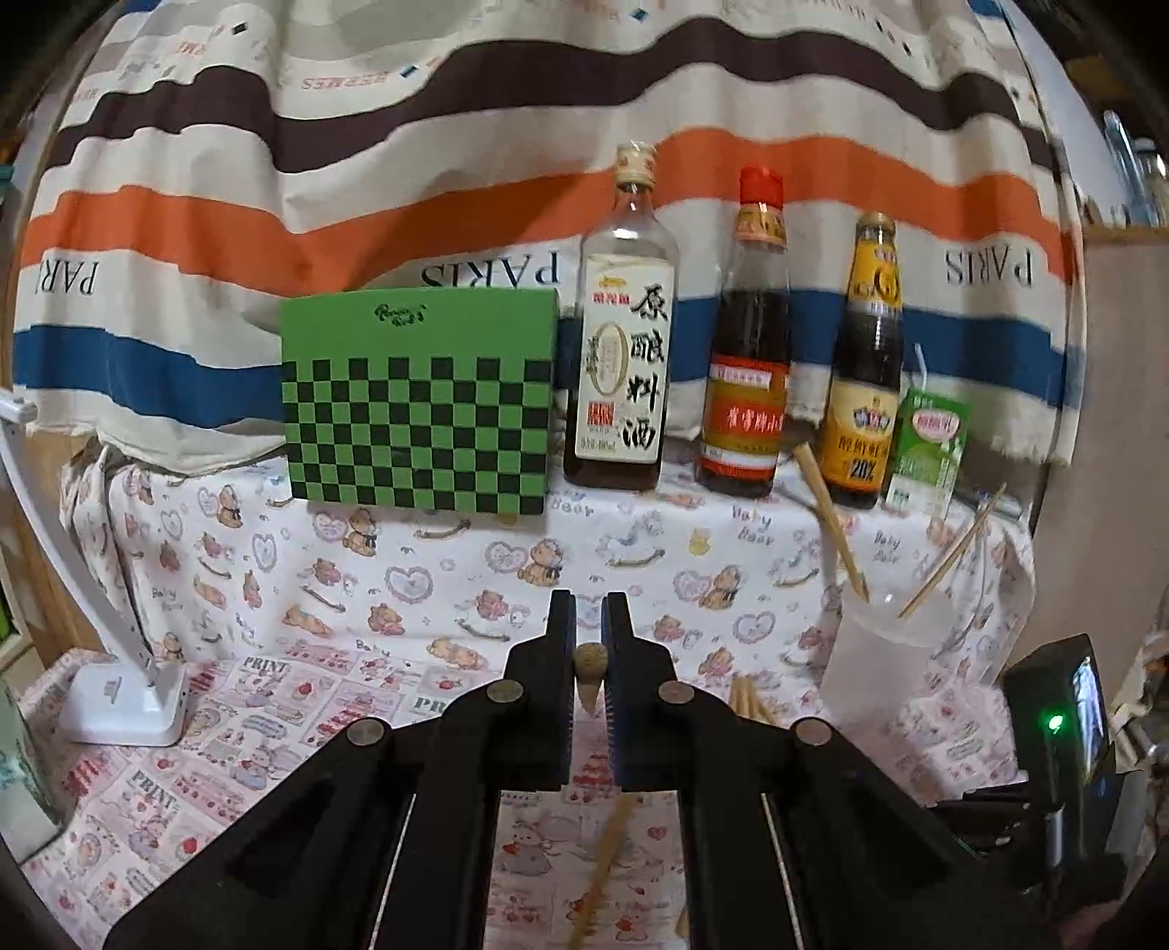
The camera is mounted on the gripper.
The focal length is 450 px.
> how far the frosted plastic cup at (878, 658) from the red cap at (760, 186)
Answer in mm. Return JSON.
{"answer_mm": 349}
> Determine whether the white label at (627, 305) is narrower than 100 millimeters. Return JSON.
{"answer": true}
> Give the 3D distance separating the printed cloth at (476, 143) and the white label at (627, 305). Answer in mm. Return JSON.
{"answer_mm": 171}
